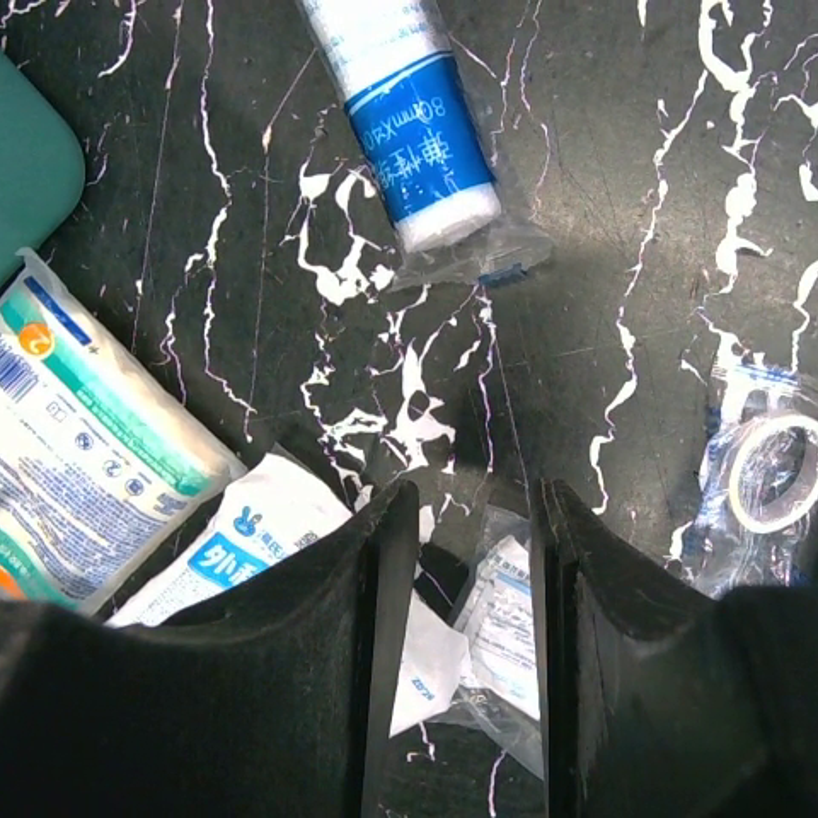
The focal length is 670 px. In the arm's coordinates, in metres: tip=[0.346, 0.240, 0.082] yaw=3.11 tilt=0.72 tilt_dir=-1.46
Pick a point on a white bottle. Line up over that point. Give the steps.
White bottle: pixel (389, 46)
Going straight down, the gripper lands at: (502, 432)
Offset right in the picture ~ -0.026 m
Offset up in the picture ~ 0.104 m
Picture right, in the arm's axes = (cos(yaw), sin(yaw)) = (cos(3.11), sin(3.11)) = (-1.000, 0.032)
Picture up, in the arm's axes = (-sin(yaw), cos(yaw)) = (-0.032, -1.000)
Move = offset right * picture right + offset up * picture up = -0.026 * (-1.000, 0.032) + 0.104 * (-0.032, -1.000) = (0.023, -0.105) m
Goal = tip + move = (0.346, 0.240) + (0.023, -0.105) = (0.369, 0.135) m
Length of the move = sqrt(0.023**2 + (-0.105)**2) = 0.107 m
Already lined up (within 0.02 m)? 0.107 >= 0.02, so no
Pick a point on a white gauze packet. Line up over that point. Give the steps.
White gauze packet: pixel (86, 464)
Going straight down, the gripper lands at: (502, 432)
Offset right in the picture ~ -0.124 m
Offset up in the picture ~ -0.007 m
Picture right, in the arm's axes = (cos(yaw), sin(yaw)) = (cos(3.11), sin(3.11)) = (-1.000, 0.032)
Picture up, in the arm's axes = (-sin(yaw), cos(yaw)) = (-0.032, -1.000)
Move = offset right * picture right + offset up * picture up = -0.124 * (-1.000, 0.032) + (-0.007) * (-0.032, -1.000) = (0.124, 0.003) m
Goal = tip + move = (0.346, 0.240) + (0.124, 0.003) = (0.470, 0.243) m
Length of the move = sqrt(0.124**2 + 0.003**2) = 0.124 m
Already lined up (within 0.02 m)? 0.124 >= 0.02, so no
